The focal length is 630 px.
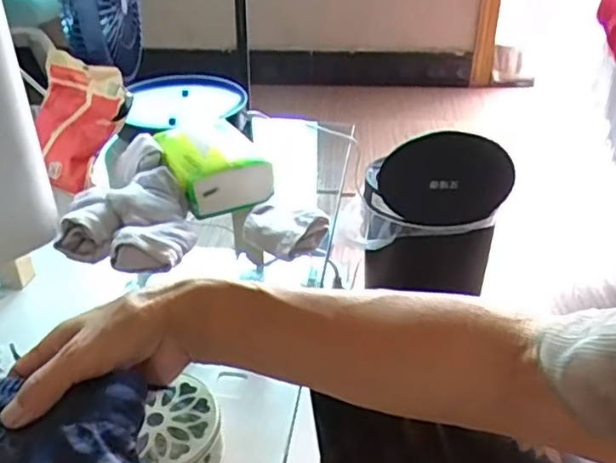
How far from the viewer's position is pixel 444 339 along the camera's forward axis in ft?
1.25

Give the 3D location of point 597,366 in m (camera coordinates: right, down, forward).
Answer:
(0.145, 0.068, 0.314)

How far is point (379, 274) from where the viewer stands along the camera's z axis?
47.26 inches

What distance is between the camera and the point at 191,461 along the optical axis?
0.68m

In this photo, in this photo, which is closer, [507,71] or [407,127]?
[407,127]

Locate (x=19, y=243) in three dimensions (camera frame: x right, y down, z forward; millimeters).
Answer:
(-290, 12, 630)

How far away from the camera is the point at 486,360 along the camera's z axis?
1.222 ft

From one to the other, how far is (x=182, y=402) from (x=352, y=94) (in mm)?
1759

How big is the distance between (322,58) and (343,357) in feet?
6.13

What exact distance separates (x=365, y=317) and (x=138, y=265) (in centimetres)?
29.3

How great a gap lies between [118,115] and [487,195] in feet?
1.93

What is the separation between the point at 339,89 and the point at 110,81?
63.33 inches

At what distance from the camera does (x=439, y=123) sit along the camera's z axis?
2.06 m

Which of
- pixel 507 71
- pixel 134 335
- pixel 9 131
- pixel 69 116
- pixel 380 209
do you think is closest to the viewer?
pixel 134 335

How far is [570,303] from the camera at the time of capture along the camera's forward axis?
49.95 inches

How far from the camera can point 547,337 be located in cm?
35.4

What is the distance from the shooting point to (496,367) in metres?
0.37

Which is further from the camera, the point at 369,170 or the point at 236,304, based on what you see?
the point at 369,170

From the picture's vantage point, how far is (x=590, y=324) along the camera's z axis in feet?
1.11

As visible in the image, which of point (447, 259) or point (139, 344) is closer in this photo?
point (139, 344)

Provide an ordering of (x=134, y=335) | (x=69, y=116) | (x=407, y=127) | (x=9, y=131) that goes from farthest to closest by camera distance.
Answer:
1. (x=407, y=127)
2. (x=69, y=116)
3. (x=9, y=131)
4. (x=134, y=335)

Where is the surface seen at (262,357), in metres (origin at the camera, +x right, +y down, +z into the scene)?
(-0.030, 0.083, 0.413)

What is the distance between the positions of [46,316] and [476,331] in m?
0.83
